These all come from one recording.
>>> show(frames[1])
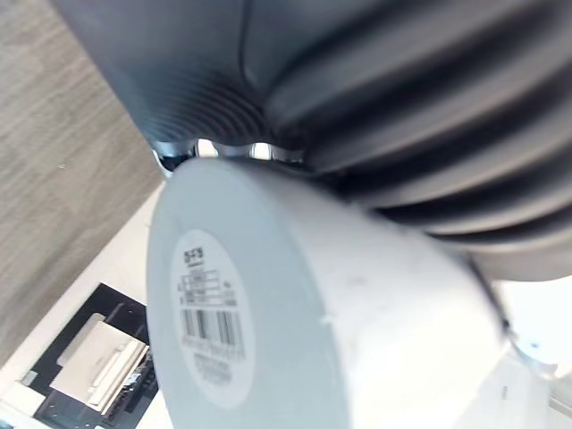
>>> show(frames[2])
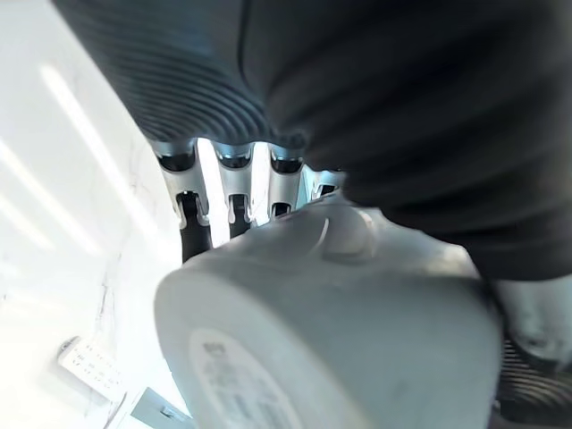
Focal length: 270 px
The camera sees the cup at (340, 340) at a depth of 6.3 cm.
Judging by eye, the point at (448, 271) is 7.8 cm from the camera.
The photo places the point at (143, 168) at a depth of 58.3 cm.
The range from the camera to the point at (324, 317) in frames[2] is 6.5 cm.
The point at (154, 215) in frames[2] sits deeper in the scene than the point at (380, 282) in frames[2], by 55.1 cm.
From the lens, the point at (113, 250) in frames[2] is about 56.9 cm away.
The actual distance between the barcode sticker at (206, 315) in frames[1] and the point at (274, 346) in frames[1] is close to 2.8 cm.
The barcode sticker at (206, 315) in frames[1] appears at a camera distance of 7.9 cm.
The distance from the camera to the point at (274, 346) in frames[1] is 6.1 cm.
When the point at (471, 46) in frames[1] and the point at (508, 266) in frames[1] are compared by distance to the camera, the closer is the point at (471, 46) in frames[1].
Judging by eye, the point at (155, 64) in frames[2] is 6.5 cm from the camera.
